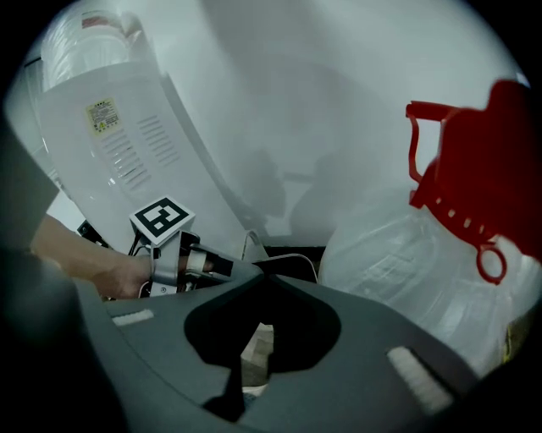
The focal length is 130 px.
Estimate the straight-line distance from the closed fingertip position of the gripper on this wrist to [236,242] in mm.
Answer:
320

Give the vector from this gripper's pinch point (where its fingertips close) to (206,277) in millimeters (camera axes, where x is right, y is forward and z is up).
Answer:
(-70, 27, -23)

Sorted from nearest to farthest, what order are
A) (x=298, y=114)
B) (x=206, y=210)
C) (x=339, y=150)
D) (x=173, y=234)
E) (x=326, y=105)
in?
(x=173, y=234) → (x=326, y=105) → (x=298, y=114) → (x=339, y=150) → (x=206, y=210)

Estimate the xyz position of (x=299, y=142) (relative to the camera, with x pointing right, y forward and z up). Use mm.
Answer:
(56, 233, 143)

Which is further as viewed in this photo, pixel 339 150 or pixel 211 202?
pixel 211 202

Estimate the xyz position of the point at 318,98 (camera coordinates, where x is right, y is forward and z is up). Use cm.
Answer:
(8.2, 16.8, 19.9)

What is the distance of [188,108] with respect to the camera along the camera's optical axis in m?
0.22

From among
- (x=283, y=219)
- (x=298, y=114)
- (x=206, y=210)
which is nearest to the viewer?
(x=298, y=114)

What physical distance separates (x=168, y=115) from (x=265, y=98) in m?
0.21

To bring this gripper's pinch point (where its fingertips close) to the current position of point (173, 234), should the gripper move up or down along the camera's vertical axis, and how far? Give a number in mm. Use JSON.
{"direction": "up", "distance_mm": 30}

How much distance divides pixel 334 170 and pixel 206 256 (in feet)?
0.92

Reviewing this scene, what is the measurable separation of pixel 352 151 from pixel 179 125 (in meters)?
0.38

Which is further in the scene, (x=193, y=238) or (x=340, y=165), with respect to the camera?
(x=340, y=165)

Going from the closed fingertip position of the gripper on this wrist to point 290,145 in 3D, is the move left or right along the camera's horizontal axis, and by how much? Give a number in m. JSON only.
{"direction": "right", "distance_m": 0.046}

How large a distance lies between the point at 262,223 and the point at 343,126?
351 mm

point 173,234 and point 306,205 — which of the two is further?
point 306,205

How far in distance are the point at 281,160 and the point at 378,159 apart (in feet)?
0.67

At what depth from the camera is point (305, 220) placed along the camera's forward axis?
1.215 ft

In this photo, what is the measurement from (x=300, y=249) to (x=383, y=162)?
0.38 meters

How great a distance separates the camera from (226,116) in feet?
0.74

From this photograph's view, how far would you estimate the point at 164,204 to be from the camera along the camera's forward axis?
14.5 centimetres

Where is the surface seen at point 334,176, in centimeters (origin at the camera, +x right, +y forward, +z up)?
(13.8, 25.8, 8.3)

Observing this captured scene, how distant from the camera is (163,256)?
106 mm

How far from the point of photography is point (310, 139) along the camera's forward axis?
0.731 ft

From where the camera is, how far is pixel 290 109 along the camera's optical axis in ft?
0.64

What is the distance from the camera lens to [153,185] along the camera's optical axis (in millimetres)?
193

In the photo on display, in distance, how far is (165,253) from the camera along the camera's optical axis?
10.9cm
